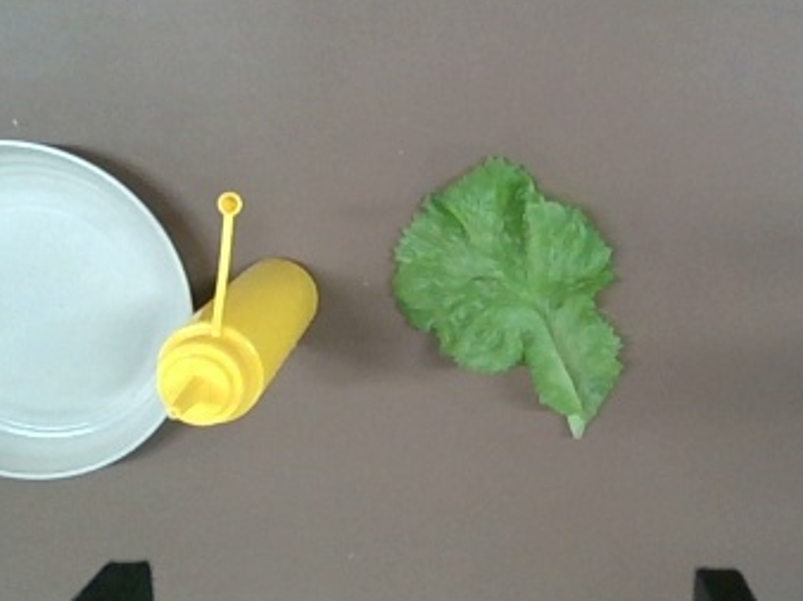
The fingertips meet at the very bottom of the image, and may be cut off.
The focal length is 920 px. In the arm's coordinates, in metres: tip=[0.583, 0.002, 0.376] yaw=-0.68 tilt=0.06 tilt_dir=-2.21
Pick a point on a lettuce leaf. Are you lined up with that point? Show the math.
Lettuce leaf: at (504, 264)
Spot straight below the gripper: (465, 245)
Offset right in the image ≈ 0.022 m
Offset up in the image ≈ -0.012 m
Image right, in the arm's axes = (cos(yaw), sin(yaw)) = (cos(-0.68), sin(-0.68)) = (0.778, -0.629)
Image up, in the arm's axes = (-sin(yaw), cos(yaw)) = (0.629, 0.778)
Move = offset right × image right + offset up × image up = 0.022 × (0.778, -0.629) + (-0.012) × (0.629, 0.778) = (0.010, -0.023) m
Goal = tip + move = (0.583, 0.002) + (0.010, -0.023) = (0.593, -0.021) m
Distance to move = √(0.010² + (-0.023)²) = 0.025 m
Lined up (within 0.02 m)? 0.025 ≥ 0.02, so no
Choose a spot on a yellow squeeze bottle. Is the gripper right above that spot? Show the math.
Yellow squeeze bottle: at (226, 357)
Spot straight below the gripper: (465, 245)
Offset right in the image ≈ -0.100 m
Offset up in the image ≈ -0.024 m
Image right, in the arm's axes = (cos(yaw), sin(yaw)) = (cos(-0.68), sin(-0.68)) = (0.778, -0.629)
Image up, in the arm's axes = (-sin(yaw), cos(yaw)) = (0.629, 0.778)
Move = offset right × image right + offset up × image up = -0.100 × (0.778, -0.629) + (-0.024) × (0.629, 0.778) = (-0.093, 0.044) m
Goal = tip + move = (0.583, 0.002) + (-0.093, 0.044) = (0.490, 0.046) m
Distance to move = √((-0.093)² + 0.044²) = 0.103 m
Lined up (within 0.02 m)? 0.103 ≥ 0.02, so no
